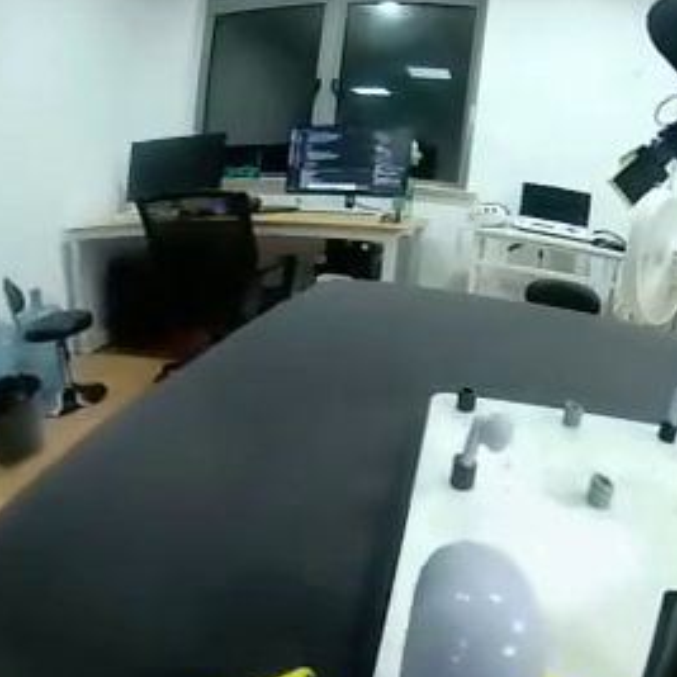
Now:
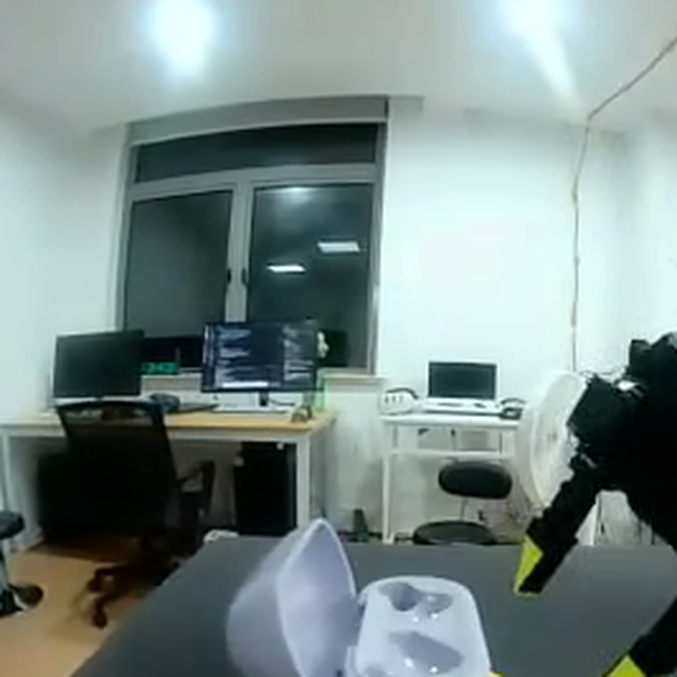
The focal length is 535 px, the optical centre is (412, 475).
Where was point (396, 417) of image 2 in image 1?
[487, 228]
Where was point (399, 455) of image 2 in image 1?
[485, 266]
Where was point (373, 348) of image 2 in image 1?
[466, 163]
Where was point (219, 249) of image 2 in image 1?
[308, 60]
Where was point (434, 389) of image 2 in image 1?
[527, 208]
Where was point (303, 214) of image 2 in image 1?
[398, 31]
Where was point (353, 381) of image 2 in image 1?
[443, 194]
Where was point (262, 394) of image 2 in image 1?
[348, 197]
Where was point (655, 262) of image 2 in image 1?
out of view
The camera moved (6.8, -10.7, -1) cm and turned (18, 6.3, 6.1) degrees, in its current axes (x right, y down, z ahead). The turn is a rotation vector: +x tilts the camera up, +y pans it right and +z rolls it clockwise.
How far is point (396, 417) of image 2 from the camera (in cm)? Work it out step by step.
Same point in image 1: (487, 228)
Lens distortion: too large to triangulate
Depth by eye ≈ 232.8 cm
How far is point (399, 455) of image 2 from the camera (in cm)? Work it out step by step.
Same point in image 1: (485, 266)
Lens distortion: too large to triangulate
Depth by eye ≈ 249.5 cm
